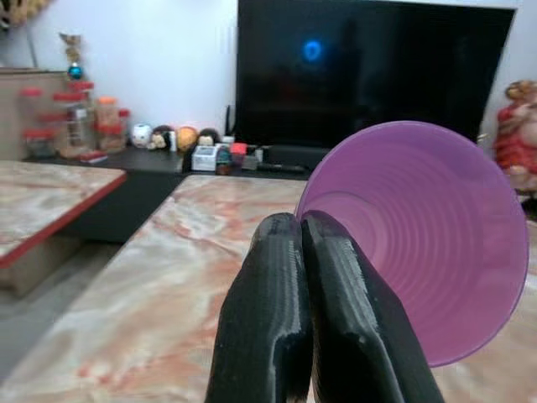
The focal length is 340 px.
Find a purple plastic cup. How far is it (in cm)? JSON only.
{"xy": [430, 209], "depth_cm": 14.1}
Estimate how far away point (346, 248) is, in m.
0.071
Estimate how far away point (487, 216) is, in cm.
12.4
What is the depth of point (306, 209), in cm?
15.0
